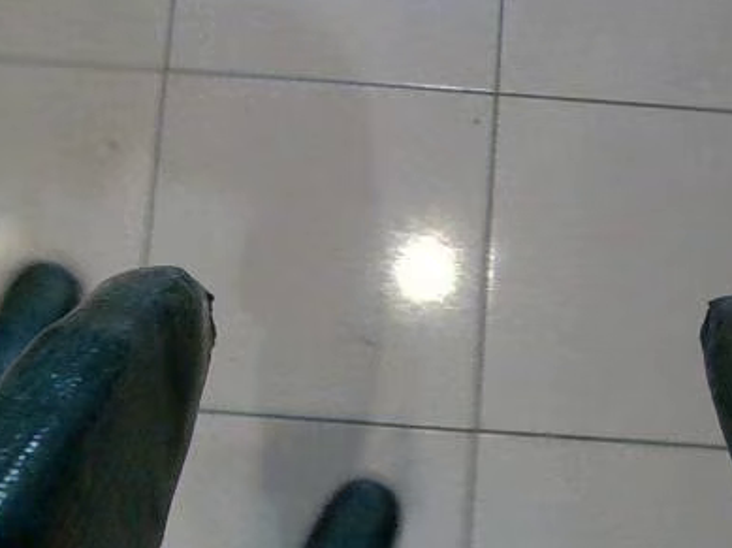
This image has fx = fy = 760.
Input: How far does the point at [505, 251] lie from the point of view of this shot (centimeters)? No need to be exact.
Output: Roughly 66 cm.
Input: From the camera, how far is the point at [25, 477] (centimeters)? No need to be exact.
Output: Roughly 6 cm.
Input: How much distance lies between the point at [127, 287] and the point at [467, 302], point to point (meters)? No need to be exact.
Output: Roughly 0.58 m.
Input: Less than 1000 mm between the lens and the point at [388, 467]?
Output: Yes.
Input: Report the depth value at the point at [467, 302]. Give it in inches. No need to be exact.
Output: Roughly 26 in.
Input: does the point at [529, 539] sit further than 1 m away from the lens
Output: No.
